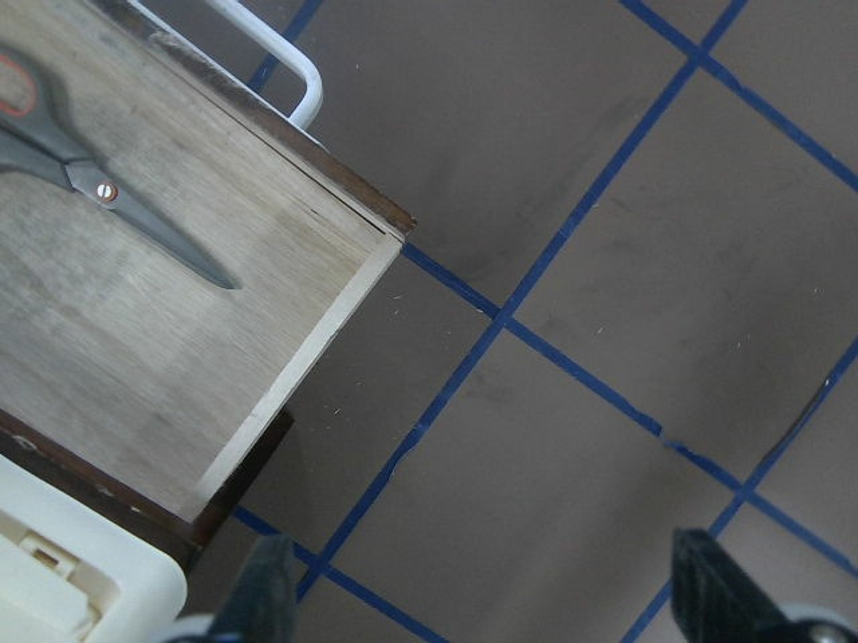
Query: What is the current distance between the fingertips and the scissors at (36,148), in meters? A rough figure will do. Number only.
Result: 0.31
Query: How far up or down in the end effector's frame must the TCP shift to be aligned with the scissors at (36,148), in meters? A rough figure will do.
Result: 0.13 up
